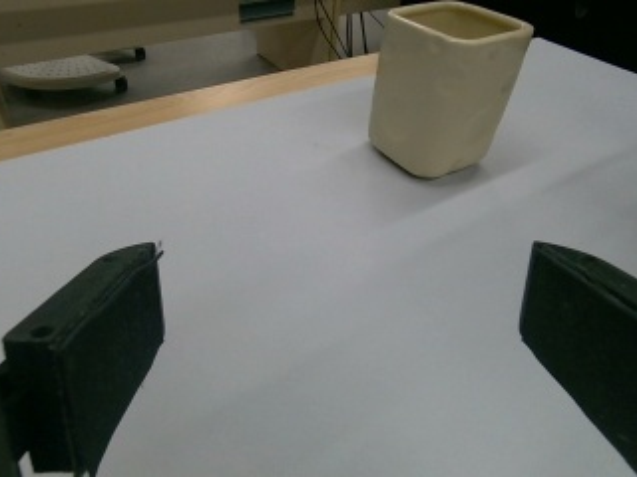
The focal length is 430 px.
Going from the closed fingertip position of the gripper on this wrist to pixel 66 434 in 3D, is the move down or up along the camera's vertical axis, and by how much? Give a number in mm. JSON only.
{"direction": "down", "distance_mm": 21}

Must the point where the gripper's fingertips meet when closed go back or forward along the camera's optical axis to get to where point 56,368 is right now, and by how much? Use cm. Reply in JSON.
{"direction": "back", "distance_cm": 5.6}

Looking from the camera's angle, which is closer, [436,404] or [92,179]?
[436,404]

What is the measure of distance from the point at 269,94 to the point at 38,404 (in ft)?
1.513

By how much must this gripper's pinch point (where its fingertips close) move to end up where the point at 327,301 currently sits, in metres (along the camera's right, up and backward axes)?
(0.001, -0.028, -0.134)

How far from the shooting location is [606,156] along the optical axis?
0.393m

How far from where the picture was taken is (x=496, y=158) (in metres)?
0.377

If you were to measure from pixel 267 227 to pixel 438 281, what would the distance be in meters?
0.115

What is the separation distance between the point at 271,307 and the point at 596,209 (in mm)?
257

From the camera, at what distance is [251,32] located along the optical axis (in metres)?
2.353

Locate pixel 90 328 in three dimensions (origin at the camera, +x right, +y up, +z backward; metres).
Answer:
(-0.035, -0.014, -0.065)

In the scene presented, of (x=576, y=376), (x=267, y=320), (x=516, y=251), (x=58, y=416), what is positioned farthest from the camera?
(x=516, y=251)

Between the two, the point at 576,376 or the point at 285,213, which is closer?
the point at 576,376

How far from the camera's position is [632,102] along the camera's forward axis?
0.483 metres

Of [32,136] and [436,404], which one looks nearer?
[436,404]

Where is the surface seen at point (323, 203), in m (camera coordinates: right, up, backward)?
(0.003, 0.025, -0.315)

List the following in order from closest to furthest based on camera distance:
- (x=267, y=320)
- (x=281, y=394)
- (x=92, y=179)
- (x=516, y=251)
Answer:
(x=281, y=394) < (x=267, y=320) < (x=516, y=251) < (x=92, y=179)

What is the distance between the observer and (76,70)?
5.330 ft

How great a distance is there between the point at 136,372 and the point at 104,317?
0.69 inches

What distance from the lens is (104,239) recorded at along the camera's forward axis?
0.271 m

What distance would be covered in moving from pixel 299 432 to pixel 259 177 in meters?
0.198

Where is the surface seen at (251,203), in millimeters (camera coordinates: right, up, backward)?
(-48, 25, -309)

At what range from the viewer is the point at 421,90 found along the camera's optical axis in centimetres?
29.9

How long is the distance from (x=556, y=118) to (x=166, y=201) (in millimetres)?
385

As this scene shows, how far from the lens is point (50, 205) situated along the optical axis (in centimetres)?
29.2

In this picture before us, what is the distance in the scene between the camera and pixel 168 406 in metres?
0.195

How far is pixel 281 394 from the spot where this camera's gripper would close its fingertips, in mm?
114
